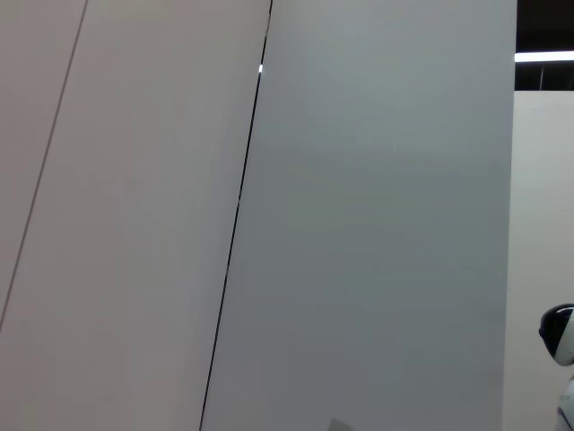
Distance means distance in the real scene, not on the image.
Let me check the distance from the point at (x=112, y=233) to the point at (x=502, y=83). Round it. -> Approximately 23 inches.
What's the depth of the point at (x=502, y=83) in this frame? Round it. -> Approximately 32 inches.
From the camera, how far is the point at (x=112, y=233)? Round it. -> Approximately 22 inches.
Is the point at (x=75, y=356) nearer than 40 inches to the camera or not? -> Yes.
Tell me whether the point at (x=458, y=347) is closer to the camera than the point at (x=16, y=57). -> No.
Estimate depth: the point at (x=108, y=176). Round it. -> Approximately 21 inches.
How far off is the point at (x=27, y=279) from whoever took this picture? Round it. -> Approximately 18 inches.
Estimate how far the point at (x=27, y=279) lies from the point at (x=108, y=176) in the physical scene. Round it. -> Approximately 5 inches.
